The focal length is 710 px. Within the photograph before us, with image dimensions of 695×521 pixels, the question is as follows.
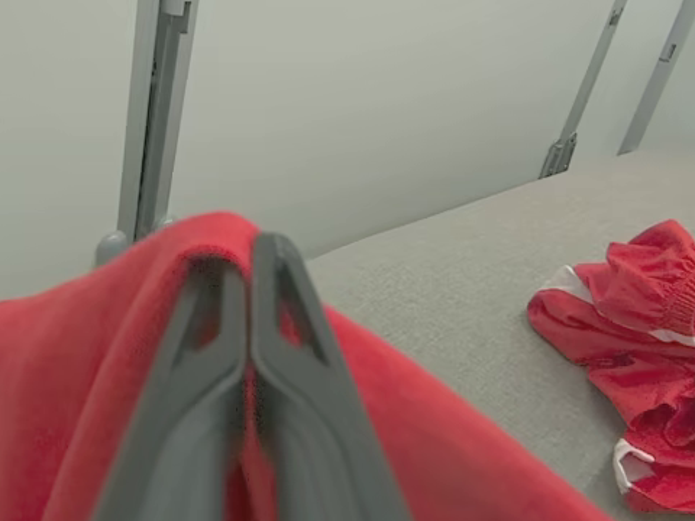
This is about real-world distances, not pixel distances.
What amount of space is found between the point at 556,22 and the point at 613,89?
0.31 meters

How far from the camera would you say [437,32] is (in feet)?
3.47

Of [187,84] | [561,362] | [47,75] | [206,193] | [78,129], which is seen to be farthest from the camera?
[206,193]

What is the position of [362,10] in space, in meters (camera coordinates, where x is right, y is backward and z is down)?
(0.021, -0.911, -0.325)

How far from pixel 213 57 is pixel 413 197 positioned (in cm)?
57.7

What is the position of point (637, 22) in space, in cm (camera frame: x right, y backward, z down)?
(59.0, -147.6, -48.6)

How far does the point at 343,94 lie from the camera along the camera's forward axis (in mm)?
976

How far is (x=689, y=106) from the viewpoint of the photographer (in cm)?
146.2

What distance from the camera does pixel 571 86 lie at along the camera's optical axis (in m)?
1.51

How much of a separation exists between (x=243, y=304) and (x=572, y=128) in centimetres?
165.5

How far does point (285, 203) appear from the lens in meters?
1.01

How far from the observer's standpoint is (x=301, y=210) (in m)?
1.04

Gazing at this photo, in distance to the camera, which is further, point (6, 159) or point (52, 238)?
point (52, 238)

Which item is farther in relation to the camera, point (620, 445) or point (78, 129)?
point (78, 129)

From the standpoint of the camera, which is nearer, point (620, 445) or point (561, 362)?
point (620, 445)

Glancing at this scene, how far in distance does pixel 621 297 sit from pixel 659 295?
2.4 cm

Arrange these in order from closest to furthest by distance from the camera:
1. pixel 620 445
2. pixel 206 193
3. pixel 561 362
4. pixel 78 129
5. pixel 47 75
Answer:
1. pixel 620 445
2. pixel 561 362
3. pixel 47 75
4. pixel 78 129
5. pixel 206 193

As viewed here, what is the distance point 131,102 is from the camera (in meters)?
0.71

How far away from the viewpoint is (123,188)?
0.77 metres

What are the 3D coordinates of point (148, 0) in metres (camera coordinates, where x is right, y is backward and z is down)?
(-0.195, -0.670, -0.258)

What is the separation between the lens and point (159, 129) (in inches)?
30.18

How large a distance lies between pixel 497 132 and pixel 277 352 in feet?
4.40

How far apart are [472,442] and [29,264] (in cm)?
71.2
